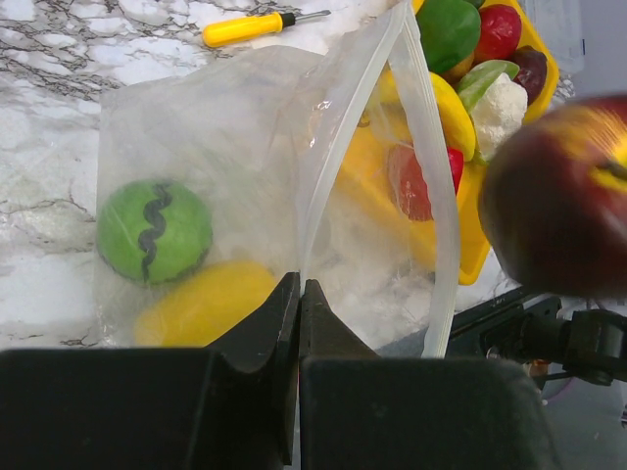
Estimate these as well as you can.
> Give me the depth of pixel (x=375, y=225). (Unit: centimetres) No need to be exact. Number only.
42
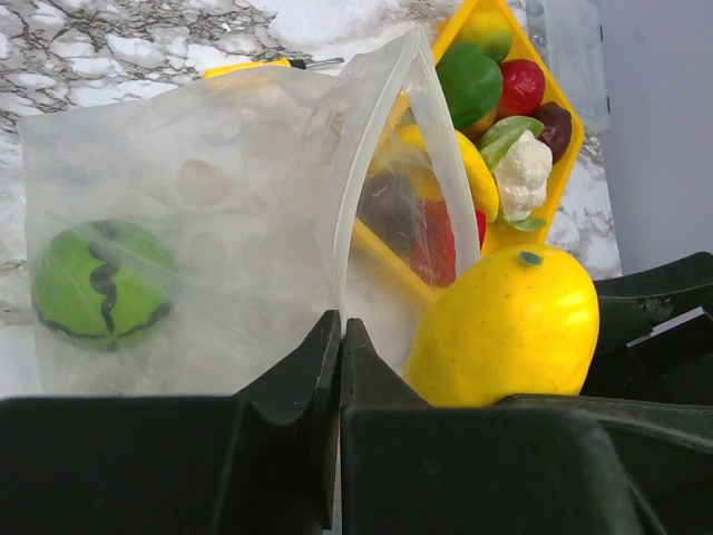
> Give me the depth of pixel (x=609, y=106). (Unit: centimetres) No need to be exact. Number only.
75
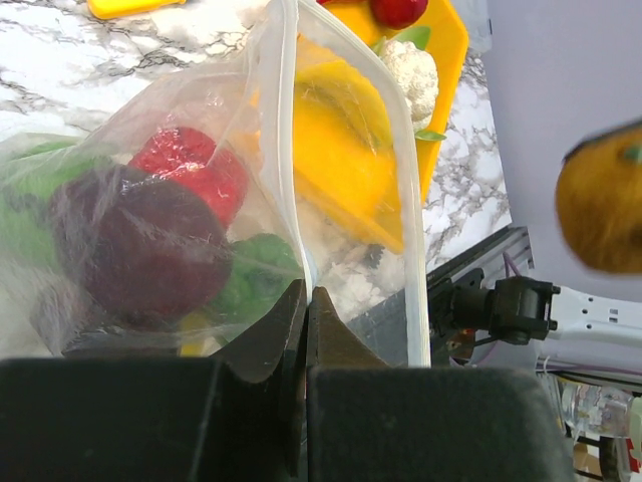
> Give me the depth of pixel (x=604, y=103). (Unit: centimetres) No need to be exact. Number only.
65
